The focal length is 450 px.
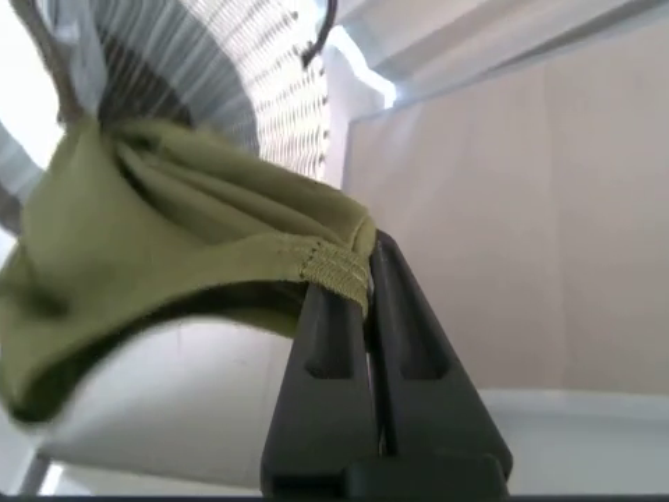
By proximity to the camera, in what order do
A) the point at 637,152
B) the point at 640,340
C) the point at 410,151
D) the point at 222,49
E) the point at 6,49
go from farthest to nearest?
the point at 410,151 → the point at 637,152 → the point at 640,340 → the point at 222,49 → the point at 6,49

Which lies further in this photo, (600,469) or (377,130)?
(377,130)

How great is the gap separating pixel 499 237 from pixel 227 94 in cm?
62.9

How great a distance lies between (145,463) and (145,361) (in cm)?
18.0

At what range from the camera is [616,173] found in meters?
0.881

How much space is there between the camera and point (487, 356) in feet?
2.940

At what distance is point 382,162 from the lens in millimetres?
1265

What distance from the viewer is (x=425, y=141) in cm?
120.8

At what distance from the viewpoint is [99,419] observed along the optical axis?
75.1cm

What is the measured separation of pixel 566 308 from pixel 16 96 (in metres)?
0.878

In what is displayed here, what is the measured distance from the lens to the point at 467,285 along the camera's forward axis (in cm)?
97.7

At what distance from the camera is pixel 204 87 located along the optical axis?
716 mm

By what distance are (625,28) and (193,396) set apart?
4.000 feet

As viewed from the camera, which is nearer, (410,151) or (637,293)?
(637,293)

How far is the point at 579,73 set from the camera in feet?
3.334

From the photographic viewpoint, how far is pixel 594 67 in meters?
1.001

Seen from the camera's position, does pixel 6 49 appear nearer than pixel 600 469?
Yes

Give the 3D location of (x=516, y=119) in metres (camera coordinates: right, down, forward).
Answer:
(0.424, -0.308, 1.069)

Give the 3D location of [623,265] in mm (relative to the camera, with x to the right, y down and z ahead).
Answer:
(511, 26, 812)

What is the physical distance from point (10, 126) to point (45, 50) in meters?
0.148

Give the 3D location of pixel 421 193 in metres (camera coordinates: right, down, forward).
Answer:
(0.217, -0.146, 1.147)

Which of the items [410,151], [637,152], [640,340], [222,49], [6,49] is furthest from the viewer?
[410,151]

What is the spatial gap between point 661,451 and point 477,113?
31.63 inches
